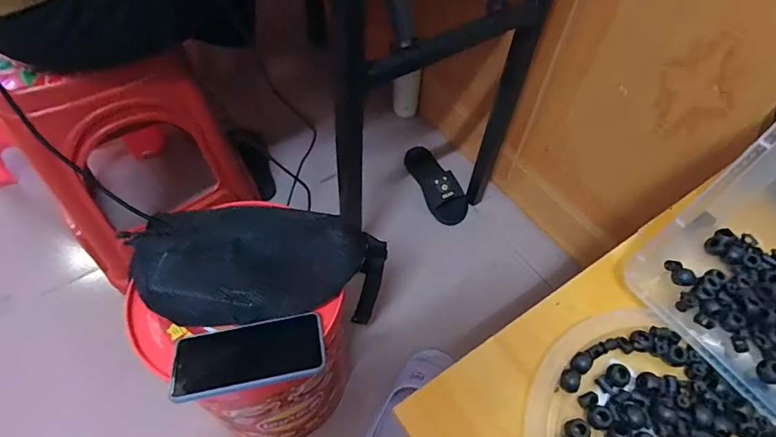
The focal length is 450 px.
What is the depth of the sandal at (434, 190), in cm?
113.4
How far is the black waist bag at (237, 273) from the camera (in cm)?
56.2
